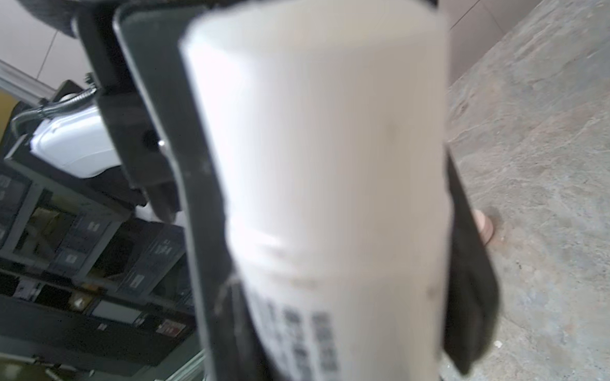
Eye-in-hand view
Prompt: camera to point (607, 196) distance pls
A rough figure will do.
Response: Around 12 inches.

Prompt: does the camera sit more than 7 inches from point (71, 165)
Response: yes

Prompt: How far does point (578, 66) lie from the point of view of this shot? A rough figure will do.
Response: I'd say 16 inches.

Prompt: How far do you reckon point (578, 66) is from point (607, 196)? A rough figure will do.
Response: Roughly 7 inches in a straight line.

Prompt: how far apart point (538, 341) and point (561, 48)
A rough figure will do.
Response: The distance is about 15 inches.

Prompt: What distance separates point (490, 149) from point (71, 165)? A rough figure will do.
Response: roughly 19 inches

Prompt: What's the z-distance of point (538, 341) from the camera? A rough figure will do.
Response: It's 13 inches away.

